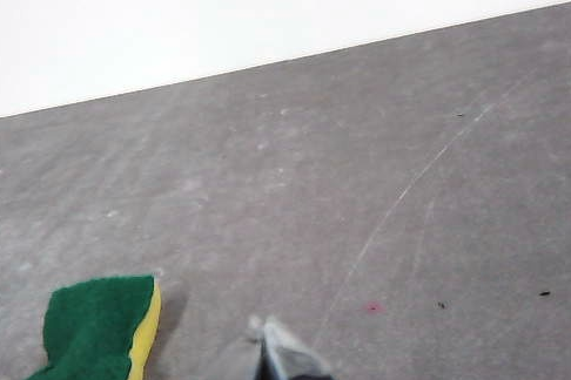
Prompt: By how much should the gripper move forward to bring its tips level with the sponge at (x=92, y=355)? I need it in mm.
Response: 121

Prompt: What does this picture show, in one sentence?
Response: It shows a green and yellow sponge-like object on a scuffed grey surface, with what looks like a gripper tip at the bottom of the view.

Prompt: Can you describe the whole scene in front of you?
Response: I see a flat grey surface with a few scratches, small dark specks and a pinkish-red spot, and a plain white area beyond its edge. A green and yellow sponge-like object is at the lower left, partly cut off by the edge of the view. The blurry tip of what looks like my gripper pokes in at the bottom.

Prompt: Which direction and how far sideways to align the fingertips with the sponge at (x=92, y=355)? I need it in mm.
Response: left: 90

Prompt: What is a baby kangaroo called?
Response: A joey

